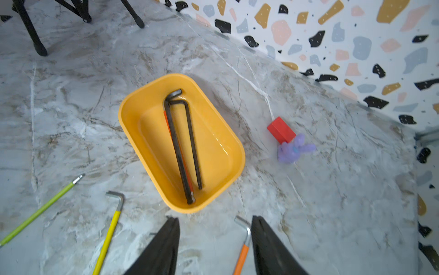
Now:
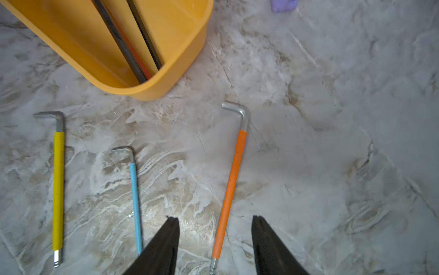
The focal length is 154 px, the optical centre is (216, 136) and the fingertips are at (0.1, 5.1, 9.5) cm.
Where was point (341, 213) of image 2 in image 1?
out of view
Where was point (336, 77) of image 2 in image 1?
[316, 218]
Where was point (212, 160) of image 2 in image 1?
[219, 264]
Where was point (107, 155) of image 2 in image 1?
[144, 237]
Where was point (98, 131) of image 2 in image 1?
[144, 216]
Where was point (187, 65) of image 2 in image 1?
[220, 190]
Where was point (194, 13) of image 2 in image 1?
[231, 155]
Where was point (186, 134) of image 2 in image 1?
[204, 236]
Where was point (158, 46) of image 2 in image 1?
[201, 168]
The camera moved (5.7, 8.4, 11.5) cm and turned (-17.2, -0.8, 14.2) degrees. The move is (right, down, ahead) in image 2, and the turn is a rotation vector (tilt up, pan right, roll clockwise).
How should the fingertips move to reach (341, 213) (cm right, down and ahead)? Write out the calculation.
Match in image 1: out of view, so can't triangulate
Depth ≈ 21.7 cm
Right of the camera ≈ 17.6 cm
Down from the camera ≈ 10.0 cm
Offset = (right, down, depth) − fingertips = (17.6, 10.0, 21.7) − (0.1, 5.1, 9.5) = (17.5, 4.9, 12.2) cm
Between the fingers? no
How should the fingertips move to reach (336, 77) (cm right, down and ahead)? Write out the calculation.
Match in image 1: (316, 218)
Lens distortion: small, but non-square pixels can throw off triangulation
Depth ≈ 23.0 cm
Right of the camera ≈ 18.0 cm
Down from the camera ≈ -8.2 cm
Offset = (right, down, depth) − fingertips = (18.0, -8.2, 23.0) − (0.1, 5.1, 9.5) = (17.9, -13.3, 13.5) cm
Between the fingers? no
